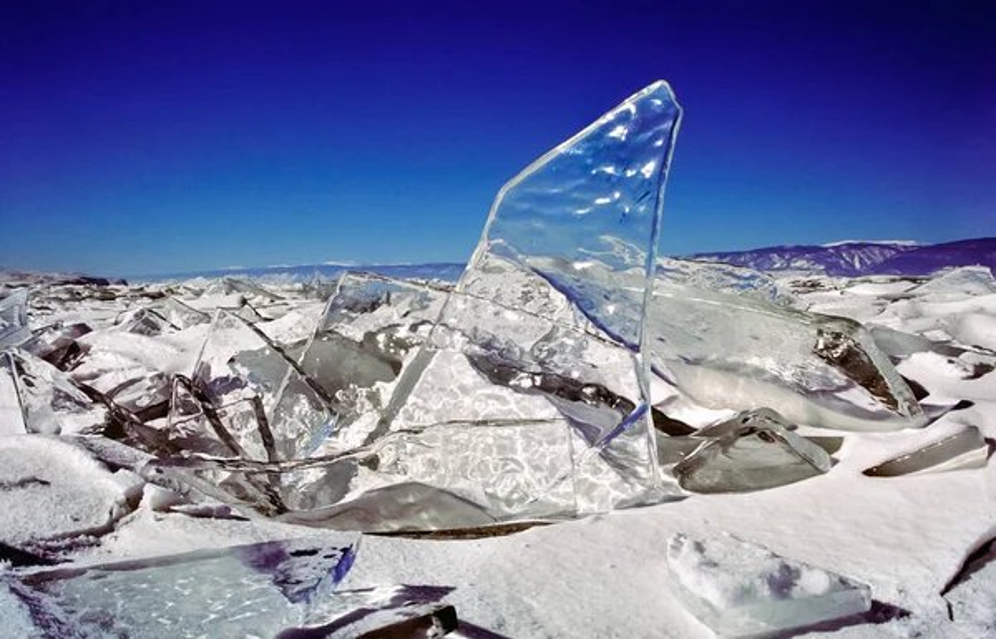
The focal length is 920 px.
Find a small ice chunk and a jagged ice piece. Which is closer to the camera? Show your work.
Small ice chunk: at (749, 457), depth ≈ 170.9 cm
Jagged ice piece: at (774, 362), depth ≈ 214.0 cm
Comparison: 170.9 < 214.0
Closer to the camera: small ice chunk
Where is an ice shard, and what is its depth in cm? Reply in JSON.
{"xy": [488, 357], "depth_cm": 197.9}
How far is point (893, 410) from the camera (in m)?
1.98
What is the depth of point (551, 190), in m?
2.21
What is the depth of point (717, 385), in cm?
220.2
